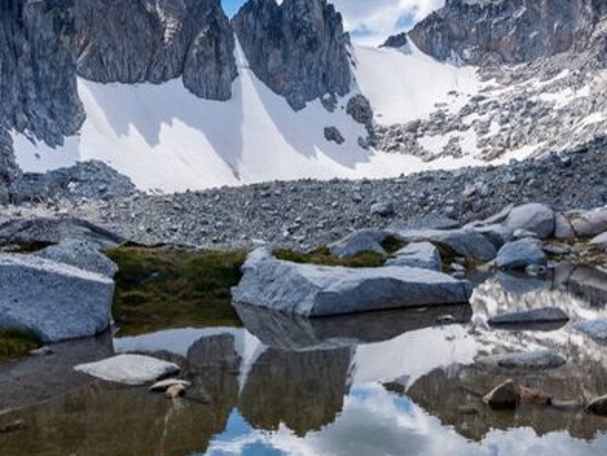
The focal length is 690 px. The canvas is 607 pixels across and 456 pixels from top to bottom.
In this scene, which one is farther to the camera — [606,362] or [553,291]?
[553,291]

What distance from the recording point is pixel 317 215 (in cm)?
5502

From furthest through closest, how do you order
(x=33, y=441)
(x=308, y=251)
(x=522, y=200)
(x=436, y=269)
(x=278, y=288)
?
(x=522, y=200) > (x=308, y=251) > (x=436, y=269) > (x=278, y=288) > (x=33, y=441)

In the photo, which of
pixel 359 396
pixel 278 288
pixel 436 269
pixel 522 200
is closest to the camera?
pixel 359 396

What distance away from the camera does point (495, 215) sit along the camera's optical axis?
54909 mm

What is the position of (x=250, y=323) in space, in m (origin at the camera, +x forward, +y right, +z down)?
(23.45, -1.79, 3.28)

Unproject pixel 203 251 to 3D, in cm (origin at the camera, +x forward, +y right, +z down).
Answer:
(3413, -498, 117)

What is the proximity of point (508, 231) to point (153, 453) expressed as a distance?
1545 inches

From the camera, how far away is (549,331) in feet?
67.1

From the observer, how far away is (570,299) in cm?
2711

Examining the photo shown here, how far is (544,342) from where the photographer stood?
18908 mm

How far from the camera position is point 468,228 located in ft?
150

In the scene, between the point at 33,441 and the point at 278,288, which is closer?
the point at 33,441

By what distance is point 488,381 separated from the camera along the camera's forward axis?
1498cm

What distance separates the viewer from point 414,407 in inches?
523

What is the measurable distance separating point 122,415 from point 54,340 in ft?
26.8

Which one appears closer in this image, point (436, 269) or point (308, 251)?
point (436, 269)

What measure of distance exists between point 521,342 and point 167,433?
10941mm

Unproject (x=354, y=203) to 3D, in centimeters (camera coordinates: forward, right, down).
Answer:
(5888, 433, -207)

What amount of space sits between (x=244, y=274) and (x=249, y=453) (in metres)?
18.5

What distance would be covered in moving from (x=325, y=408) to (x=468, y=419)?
2.79 m

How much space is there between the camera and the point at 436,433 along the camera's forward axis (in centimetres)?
1164

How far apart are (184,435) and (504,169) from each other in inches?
2331
